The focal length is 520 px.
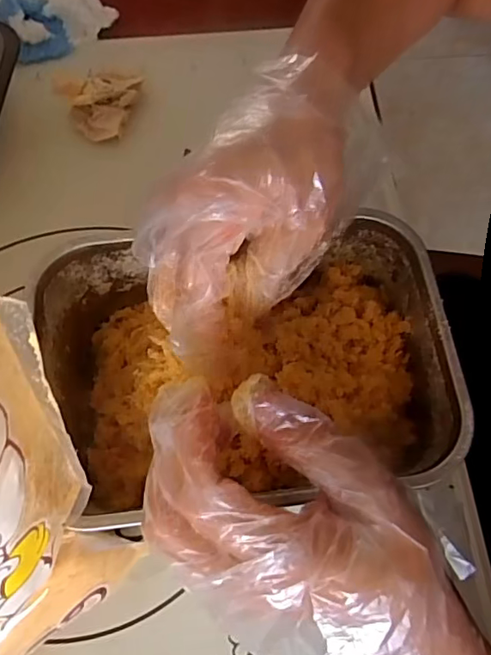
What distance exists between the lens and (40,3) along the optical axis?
0.472 m

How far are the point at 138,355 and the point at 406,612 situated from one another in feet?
0.689

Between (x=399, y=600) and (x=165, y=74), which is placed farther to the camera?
(x=165, y=74)

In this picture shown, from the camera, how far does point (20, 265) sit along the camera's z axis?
1.312ft

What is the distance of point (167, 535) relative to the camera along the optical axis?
0.183m

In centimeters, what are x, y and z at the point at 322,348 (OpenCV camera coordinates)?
(4.5, 1.2, 30.3)

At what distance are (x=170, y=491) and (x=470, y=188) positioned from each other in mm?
1409

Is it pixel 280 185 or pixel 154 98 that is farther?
pixel 154 98

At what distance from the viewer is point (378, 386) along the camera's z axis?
294mm

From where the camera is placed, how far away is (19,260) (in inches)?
15.75

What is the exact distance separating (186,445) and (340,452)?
0.187 ft

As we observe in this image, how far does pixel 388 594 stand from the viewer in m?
0.172

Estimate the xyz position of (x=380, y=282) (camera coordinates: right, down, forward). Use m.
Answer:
(0.087, -0.029, 0.336)

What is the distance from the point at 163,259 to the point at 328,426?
0.098m

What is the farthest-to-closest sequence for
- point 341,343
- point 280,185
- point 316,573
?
1. point 341,343
2. point 280,185
3. point 316,573

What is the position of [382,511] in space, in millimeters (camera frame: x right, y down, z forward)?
(48, 64, 183)

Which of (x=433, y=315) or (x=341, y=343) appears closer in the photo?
(x=433, y=315)

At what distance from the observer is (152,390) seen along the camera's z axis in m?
0.284

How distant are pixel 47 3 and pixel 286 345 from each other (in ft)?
1.353

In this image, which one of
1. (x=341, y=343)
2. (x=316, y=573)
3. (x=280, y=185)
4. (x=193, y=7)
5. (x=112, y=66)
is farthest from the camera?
(x=193, y=7)

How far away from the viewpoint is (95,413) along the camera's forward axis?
1.100 ft

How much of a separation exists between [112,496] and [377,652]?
7.07 inches

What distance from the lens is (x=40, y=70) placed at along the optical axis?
472 millimetres
